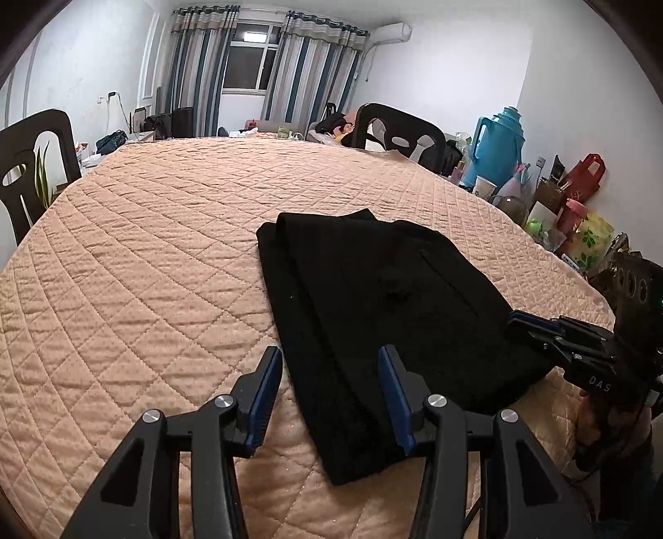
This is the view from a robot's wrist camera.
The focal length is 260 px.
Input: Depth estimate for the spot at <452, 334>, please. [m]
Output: 0.151 m.
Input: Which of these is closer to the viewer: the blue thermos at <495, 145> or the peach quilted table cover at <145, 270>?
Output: The peach quilted table cover.
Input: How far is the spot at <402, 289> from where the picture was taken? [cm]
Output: 17.1 cm.
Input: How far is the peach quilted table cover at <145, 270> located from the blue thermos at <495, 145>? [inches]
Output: 36.4 in.
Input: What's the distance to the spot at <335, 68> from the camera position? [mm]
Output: 3201 mm.
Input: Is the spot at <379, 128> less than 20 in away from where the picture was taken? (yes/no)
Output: No.
